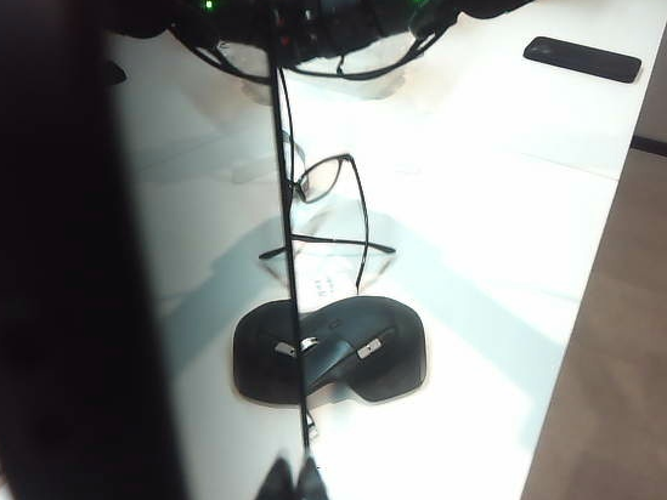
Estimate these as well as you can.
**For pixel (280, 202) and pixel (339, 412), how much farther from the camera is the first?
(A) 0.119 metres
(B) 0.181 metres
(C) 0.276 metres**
(B)

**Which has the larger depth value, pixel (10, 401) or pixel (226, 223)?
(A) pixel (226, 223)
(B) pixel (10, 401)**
(A)

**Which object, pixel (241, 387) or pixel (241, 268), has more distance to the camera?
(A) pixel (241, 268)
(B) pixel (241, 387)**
(A)

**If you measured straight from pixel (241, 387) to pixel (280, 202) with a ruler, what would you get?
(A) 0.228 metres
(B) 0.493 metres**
(A)

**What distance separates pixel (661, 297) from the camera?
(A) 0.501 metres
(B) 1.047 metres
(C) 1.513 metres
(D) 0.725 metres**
(C)

